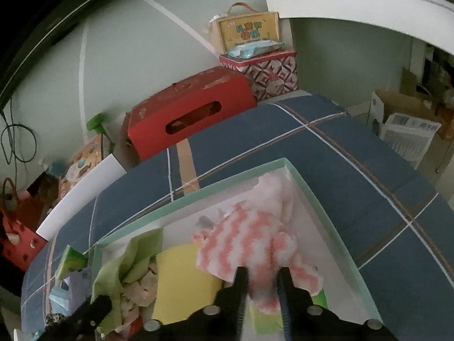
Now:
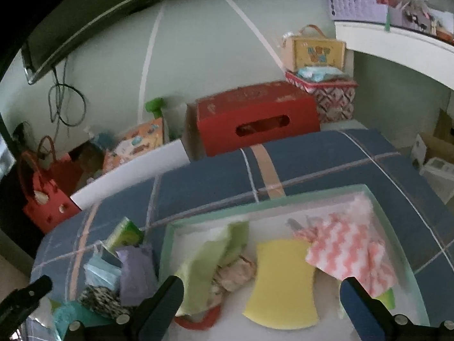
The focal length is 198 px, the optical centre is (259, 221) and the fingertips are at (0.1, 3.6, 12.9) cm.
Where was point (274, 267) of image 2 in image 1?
[171, 278]
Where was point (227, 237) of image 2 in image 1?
[127, 252]
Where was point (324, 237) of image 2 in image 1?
[216, 232]
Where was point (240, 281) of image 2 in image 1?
[145, 297]
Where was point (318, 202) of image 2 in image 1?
[232, 191]
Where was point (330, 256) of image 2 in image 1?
[222, 255]
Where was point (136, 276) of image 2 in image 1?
[79, 300]
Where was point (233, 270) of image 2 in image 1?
[142, 284]
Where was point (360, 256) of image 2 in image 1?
[256, 250]
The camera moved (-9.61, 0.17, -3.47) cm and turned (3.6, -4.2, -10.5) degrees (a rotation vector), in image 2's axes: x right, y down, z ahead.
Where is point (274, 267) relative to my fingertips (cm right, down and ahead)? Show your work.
In image 1: (171, 278)
Lens distortion: too large to triangulate
Estimated depth ≈ 20.8 cm
Right of the camera ≈ 1.5 cm
Down from the camera ≈ 5.0 cm
Offset = (right, down, depth) - fingertips = (1.5, 5.0, 20.8) - (0.1, 3.6, 12.9) = (1.4, 1.4, 7.9) cm
If I closed now, would that point be between the fingertips? no
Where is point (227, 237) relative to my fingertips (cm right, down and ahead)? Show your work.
In image 1: (127, 252)
Lens distortion: too large to triangulate
Estimated depth ≈ 21.1 cm
Right of the camera = (x - centre x) × depth / focal length = (227 - 259) × 21.1 / 198 = -3.4 cm
Down from the camera = (y - centre y) × depth / focal length = (237 - 221) × 21.1 / 198 = 1.7 cm
Offset = (right, down, depth) - fingertips = (-3.4, 1.7, 21.1) - (0.1, 3.6, 12.9) = (-3.5, -1.9, 8.2) cm
If I closed now, would that point be between the fingertips? no
